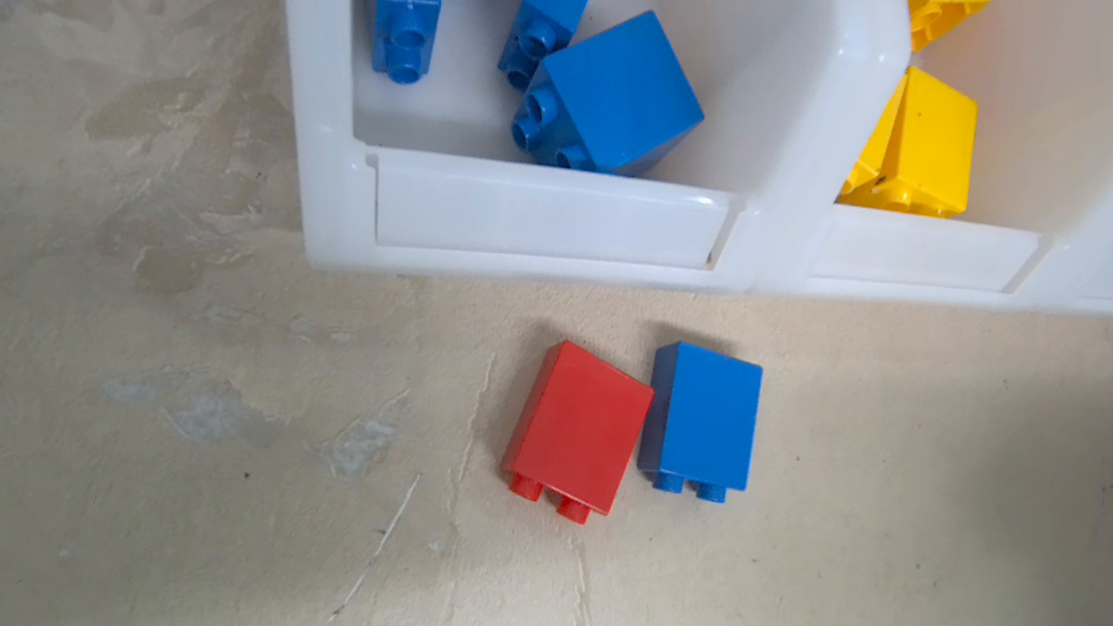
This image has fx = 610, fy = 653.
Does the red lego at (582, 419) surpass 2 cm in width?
yes
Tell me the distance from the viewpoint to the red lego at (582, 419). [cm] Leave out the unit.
17.7
